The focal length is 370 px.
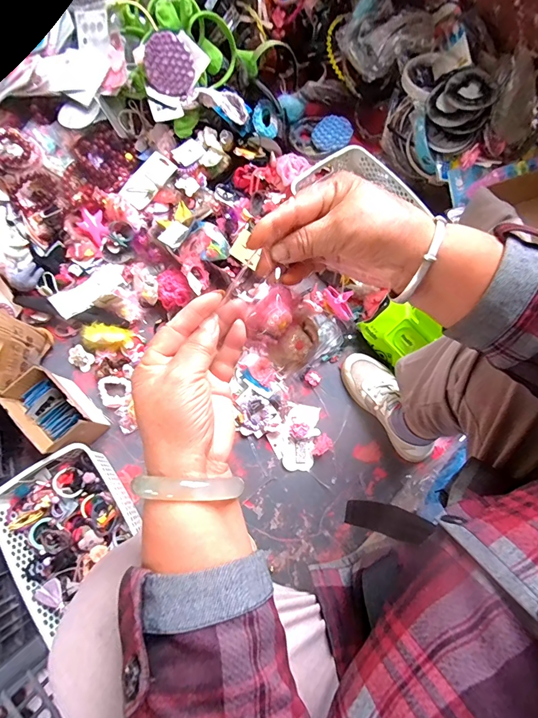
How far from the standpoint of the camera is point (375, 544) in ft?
1.211

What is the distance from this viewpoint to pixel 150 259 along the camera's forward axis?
81.3cm

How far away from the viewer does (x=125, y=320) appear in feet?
2.622

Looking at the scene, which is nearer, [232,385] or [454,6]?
[232,385]

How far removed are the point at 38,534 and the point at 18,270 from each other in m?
0.521

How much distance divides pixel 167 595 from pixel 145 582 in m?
0.015

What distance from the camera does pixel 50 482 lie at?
668 millimetres

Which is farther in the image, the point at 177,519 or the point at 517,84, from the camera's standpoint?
the point at 517,84

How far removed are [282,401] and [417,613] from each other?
0.548m

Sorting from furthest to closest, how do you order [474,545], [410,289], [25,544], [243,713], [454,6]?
1. [454,6]
2. [25,544]
3. [410,289]
4. [474,545]
5. [243,713]

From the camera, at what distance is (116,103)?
813 mm

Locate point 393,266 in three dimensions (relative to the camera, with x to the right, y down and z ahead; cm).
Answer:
(8.9, -6.6, 26.2)

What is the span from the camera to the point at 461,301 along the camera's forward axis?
0.259 metres

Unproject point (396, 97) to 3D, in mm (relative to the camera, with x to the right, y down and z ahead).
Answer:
(289, -592, 832)

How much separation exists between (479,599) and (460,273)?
0.651 ft

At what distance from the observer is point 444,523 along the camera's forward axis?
26.0 cm

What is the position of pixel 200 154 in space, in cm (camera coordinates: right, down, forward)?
(-15.7, -46.8, 83.9)

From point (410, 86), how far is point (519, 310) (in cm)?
78.1

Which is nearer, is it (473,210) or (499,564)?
(499,564)

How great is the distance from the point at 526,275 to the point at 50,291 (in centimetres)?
85.9

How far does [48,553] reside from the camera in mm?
648

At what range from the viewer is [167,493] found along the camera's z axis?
22.6 cm

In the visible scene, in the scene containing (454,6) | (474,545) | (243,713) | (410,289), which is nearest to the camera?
(243,713)
